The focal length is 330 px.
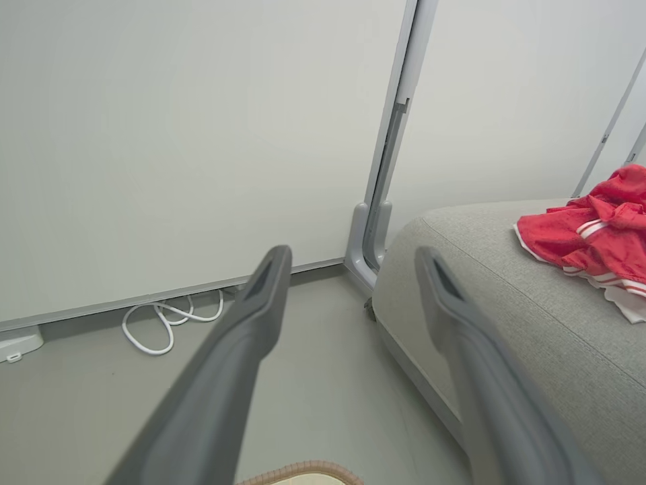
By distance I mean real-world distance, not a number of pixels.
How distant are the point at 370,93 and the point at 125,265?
57.2cm

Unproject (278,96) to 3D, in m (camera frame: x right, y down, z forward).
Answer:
(-0.079, -0.262, 0.592)

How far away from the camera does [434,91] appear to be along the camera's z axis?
726mm

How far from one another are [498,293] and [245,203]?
0.487 metres

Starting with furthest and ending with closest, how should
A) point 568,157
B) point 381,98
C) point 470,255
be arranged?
point 568,157, point 381,98, point 470,255

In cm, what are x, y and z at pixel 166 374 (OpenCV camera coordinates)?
(-27.7, 23.5, 62.3)

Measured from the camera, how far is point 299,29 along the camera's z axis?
54.8 cm

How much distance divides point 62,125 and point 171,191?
171 mm

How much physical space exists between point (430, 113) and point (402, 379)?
1.984ft

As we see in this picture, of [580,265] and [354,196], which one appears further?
[354,196]

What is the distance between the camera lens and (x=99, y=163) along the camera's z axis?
0.530m

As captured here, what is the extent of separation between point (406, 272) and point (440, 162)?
446 millimetres

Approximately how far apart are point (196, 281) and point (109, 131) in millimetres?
322

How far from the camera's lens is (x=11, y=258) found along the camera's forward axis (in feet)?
1.787

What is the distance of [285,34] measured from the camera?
54.4 cm

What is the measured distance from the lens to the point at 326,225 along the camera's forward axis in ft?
2.623

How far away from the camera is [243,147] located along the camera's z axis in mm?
613

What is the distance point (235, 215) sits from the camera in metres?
0.676

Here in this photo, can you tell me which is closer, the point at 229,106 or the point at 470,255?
the point at 470,255

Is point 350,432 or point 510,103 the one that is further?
point 510,103

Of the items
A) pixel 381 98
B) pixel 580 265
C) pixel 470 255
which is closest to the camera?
pixel 580 265

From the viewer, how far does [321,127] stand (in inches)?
25.99

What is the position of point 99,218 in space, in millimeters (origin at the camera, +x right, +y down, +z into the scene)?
(-361, -40, 572)
